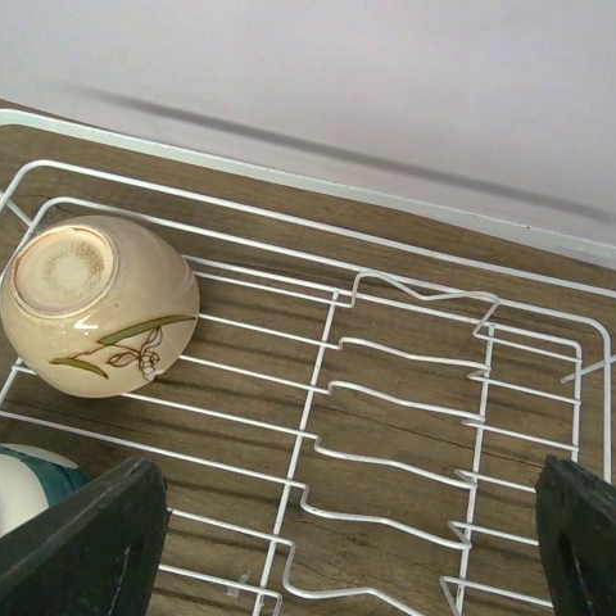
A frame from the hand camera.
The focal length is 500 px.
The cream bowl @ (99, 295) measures 0.104 m across.
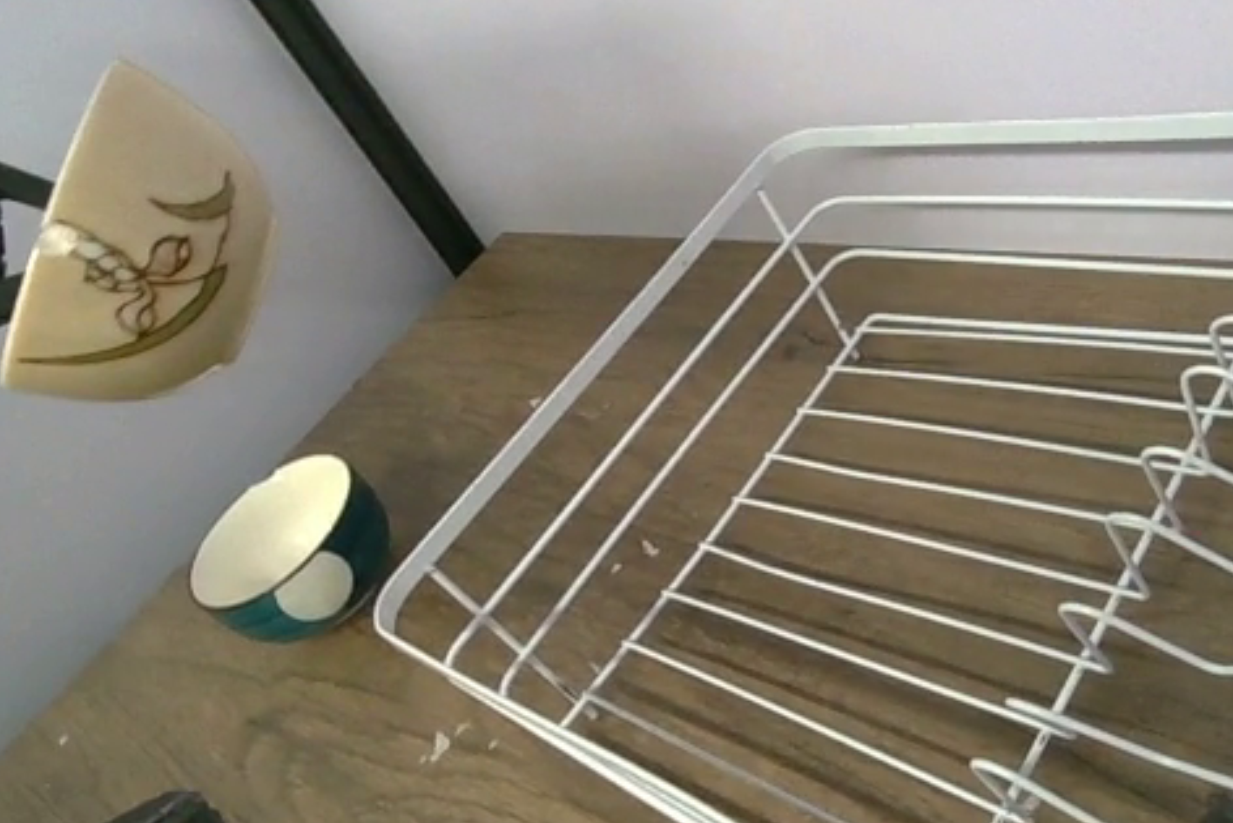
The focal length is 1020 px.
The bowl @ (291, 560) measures 0.107 m across.
